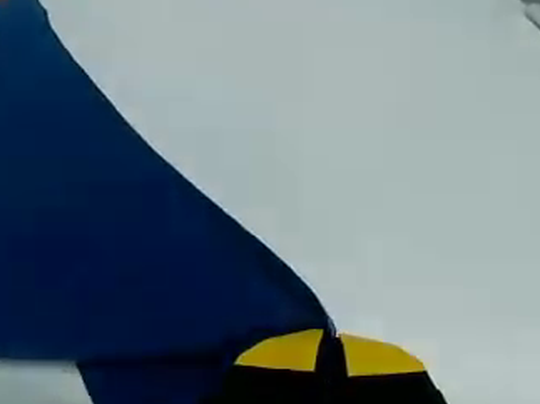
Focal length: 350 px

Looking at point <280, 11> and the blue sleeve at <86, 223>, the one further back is point <280, 11>.
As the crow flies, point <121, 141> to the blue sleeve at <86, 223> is 43 millimeters.
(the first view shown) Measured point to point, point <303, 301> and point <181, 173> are 77 millimeters apart.
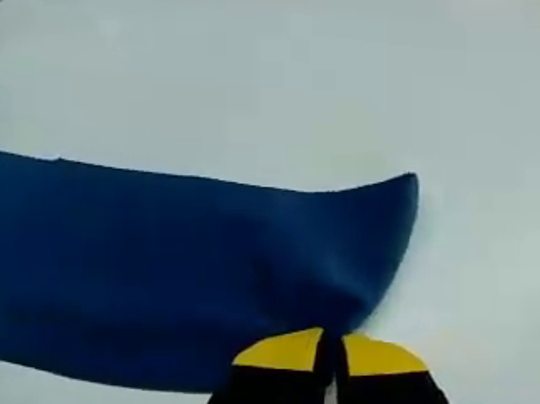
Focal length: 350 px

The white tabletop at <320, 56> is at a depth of 260 millimeters.
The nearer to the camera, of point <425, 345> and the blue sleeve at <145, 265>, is point <425, 345>.
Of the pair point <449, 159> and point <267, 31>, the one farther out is point <267, 31>.
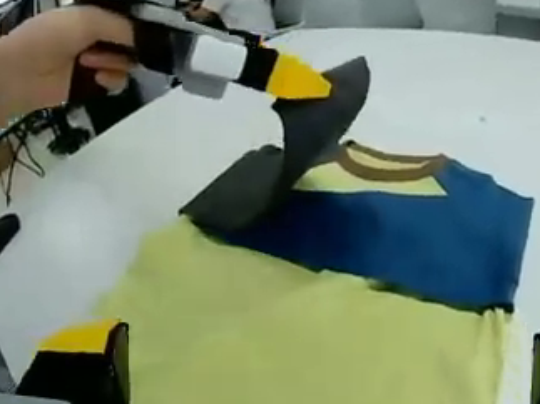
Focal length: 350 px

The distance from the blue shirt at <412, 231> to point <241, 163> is 237 millimeters.
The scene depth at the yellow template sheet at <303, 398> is 211 millimeters.
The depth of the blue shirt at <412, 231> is 299 millimeters.
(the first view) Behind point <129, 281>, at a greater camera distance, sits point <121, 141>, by 29 millimeters.
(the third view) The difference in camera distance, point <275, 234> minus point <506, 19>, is -1173 millimeters.
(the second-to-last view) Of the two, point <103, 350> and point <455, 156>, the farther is point <455, 156>.
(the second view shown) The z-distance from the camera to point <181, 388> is 119 millimeters.
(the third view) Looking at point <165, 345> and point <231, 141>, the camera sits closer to point <165, 345>.
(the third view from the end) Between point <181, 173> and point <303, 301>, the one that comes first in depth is point <303, 301>.
